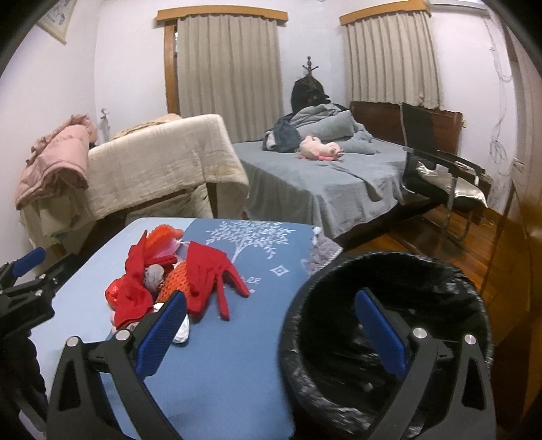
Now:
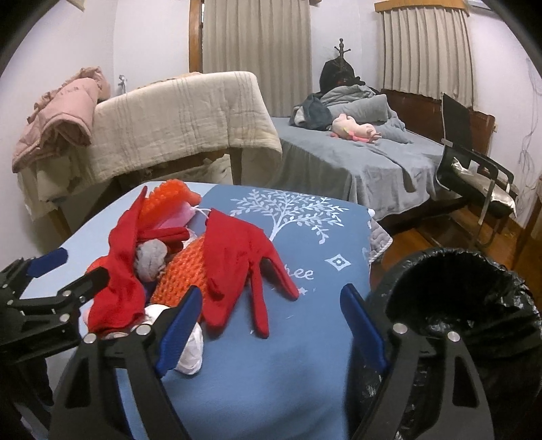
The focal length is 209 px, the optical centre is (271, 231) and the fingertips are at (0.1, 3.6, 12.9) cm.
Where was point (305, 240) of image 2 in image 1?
[258, 256]
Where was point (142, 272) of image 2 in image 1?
[149, 285]
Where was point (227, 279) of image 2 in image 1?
[201, 285]
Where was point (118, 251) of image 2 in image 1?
[132, 273]
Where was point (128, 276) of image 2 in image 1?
[140, 288]
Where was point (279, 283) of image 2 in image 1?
[236, 287]
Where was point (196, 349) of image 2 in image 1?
[184, 326]
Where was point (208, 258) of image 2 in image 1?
[189, 273]
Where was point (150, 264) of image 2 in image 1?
[154, 279]
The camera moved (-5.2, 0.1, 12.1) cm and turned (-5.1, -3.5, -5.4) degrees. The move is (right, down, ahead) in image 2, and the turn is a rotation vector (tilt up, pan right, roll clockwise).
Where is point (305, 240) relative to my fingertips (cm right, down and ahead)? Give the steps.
In image 1: (258, 256)
Lens distortion: small
Without the rotation = (258, 256) rotated by (5.1, 3.5, 5.4) degrees = (269, 237)
Parallax in x = 269 - 305 = -36 px
Pixels from centre = 269 - 271 = -2 px
Depth = (focal length * move right - pixels from centre * move ahead) / parallax = (209 * (-5.2) - (-2) * 12.1) / (-36) = (-1086.8 - (-24.2)) / (-36) = -1062.6 / (-36) = 29.5 cm
Right of the camera = (x - centre x) * depth / focal length = (305 - 271) * 29.5 / 209 = 4.8 cm
Down from the camera = (y - centre y) * depth / focal length = (240 - 231) * 29.5 / 209 = 1.3 cm
Offset = (right, down, depth) - fingertips = (4.8, 1.3, 29.5) - (0.1, 3.6, 12.9) = (4.7, -2.3, 16.6) cm
Between the fingers? no
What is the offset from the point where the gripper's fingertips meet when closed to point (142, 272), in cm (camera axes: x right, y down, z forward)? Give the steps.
In image 1: (149, 285)
Lens distortion: too large to triangulate
Depth ~ 17.7 cm
Right of the camera ~ -12.8 cm
Down from the camera ~ 4.1 cm
Offset = (right, down, depth) - fingertips = (-12.8, 4.1, 17.7) - (0.1, 3.6, 12.9) = (-12.9, 0.5, 4.8) cm
Between the fingers? no
